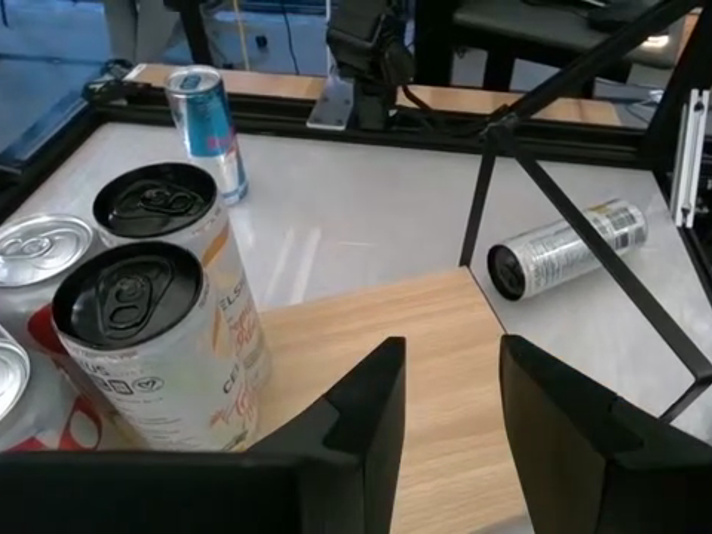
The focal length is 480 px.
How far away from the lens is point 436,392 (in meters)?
0.323

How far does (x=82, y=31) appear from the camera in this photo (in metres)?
2.790

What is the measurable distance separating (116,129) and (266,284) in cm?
34.7

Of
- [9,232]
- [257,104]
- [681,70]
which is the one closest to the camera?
[9,232]

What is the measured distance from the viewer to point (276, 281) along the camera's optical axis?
45.7 centimetres

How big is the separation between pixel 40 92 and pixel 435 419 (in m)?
2.760

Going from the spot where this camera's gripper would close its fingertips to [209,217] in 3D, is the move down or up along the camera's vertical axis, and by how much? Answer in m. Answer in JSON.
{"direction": "up", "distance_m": 0.043}

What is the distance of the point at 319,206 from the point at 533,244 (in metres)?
0.234

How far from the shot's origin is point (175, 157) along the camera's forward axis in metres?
0.597

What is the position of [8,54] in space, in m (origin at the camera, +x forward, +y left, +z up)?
(2.661, 1.781, 1.097)

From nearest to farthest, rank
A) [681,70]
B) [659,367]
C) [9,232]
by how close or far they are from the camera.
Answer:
1. [9,232]
2. [659,367]
3. [681,70]

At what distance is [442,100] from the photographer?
26.38 inches

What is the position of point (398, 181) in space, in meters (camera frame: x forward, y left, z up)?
(0.557, -0.050, 0.099)

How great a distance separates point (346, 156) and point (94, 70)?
251.2 cm

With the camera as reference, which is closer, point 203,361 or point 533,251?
point 203,361

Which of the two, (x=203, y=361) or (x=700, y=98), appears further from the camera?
(x=700, y=98)

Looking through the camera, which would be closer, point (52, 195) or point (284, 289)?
point (284, 289)

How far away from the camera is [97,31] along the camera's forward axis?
9.146ft

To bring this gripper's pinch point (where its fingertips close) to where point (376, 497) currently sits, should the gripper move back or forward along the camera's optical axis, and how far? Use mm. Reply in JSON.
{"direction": "back", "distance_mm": 40}

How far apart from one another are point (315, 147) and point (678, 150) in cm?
42.3

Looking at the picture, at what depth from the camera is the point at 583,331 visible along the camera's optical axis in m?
0.403

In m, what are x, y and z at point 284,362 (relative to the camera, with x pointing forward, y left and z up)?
(0.345, 0.050, -0.068)

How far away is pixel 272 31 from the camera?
2579 mm

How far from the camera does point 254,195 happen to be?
1.789 feet

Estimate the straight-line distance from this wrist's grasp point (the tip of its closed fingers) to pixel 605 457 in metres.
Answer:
0.053

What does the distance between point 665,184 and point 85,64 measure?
2857 mm

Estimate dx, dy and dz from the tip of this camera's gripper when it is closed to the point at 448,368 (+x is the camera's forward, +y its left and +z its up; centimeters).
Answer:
(22.8, -4.5, -5.2)
